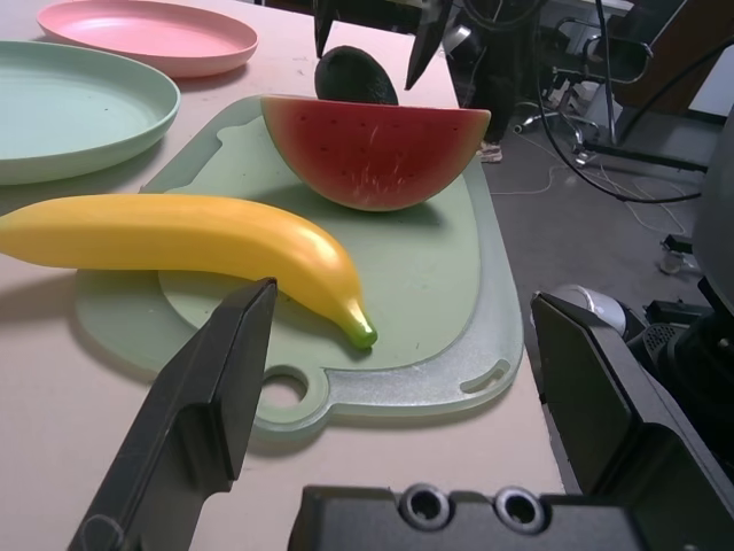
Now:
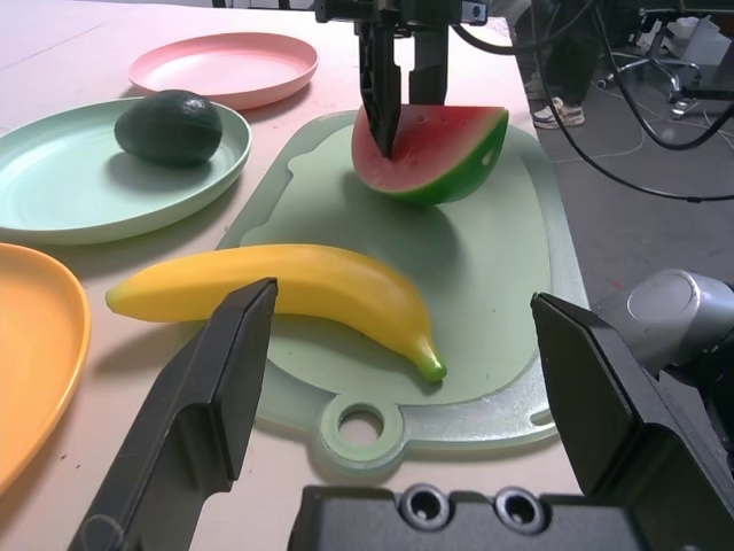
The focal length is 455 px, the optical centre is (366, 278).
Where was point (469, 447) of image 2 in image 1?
[397, 413]
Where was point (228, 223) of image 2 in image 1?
[145, 182]
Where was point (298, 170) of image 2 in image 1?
[228, 140]
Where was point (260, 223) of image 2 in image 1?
[183, 184]
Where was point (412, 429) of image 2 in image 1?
[338, 393]
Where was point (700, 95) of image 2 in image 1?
[598, 150]
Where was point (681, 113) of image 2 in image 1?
[583, 162]
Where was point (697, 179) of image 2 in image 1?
[593, 222]
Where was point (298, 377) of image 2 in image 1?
hidden
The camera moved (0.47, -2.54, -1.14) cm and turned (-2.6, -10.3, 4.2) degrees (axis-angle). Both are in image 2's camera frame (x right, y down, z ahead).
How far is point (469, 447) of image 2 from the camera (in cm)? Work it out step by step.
Same point in image 1: (397, 413)
Lens distortion: small
Corrected for the turn = (397, 413) rotated by (2.6, 10.3, -4.2) degrees = (490, 389)
Parallax in y = 389 − 447 = -58 px
Pixels from centre = 389 − 278 = 111 px
Depth = (focal length × move down − pixels from centre × move ahead) / parallax = (455 × (-2.54) − 111 × (-1.14)) / (-58) = (-1155.7 − (-126.54)) / (-58) = -1029.16 / (-58) = 17.7 cm
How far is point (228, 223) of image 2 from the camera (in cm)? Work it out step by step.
Same point in image 1: (145, 182)
Lens distortion: small
Corrected for the turn = (145, 182) rotated by (2.6, 10.3, -4.2) degrees = (231, 180)
Parallax in y = 180 − 223 = -43 px
Pixels from centre = 180 − 278 = -98 px
Depth = (focal length × move down − pixels from centre × move ahead) / parallax = (455 × (-2.54) − (-98) × (-1.14)) / (-43) = (-1155.7 − 111.72) / (-43) = -1267.42 / (-43) = 29.5 cm
